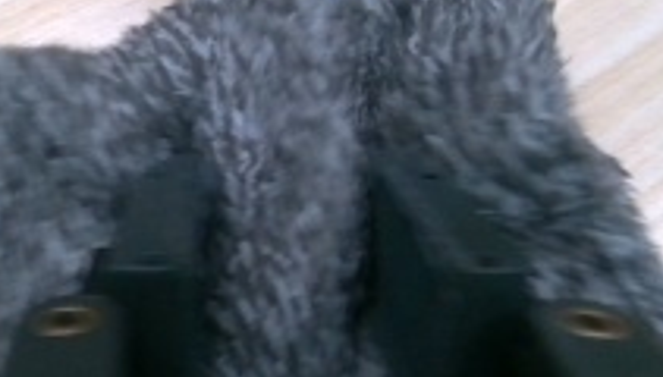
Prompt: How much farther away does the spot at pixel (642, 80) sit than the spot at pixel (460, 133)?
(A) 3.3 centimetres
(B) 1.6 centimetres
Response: A

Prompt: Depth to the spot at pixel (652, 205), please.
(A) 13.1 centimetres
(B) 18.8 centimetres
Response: A

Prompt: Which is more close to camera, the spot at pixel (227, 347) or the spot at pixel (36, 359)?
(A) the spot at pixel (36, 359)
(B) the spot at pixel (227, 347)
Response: A

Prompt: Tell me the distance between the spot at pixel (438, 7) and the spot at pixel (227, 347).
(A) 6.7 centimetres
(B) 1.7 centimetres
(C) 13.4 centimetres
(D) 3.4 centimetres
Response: A

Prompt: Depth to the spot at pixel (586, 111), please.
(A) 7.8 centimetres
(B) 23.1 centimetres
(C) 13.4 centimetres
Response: C

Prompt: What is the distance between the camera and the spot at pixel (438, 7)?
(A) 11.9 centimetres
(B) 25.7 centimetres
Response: A

